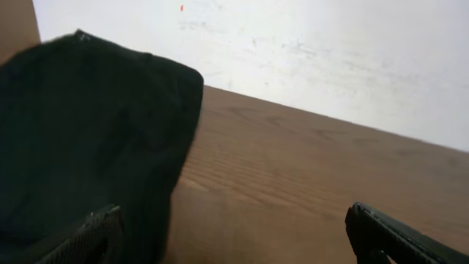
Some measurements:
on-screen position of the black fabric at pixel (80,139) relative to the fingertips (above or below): above
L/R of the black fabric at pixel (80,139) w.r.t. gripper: left
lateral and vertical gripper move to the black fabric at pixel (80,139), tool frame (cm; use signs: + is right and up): -16.7, -4.6
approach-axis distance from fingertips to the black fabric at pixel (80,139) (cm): 15.3
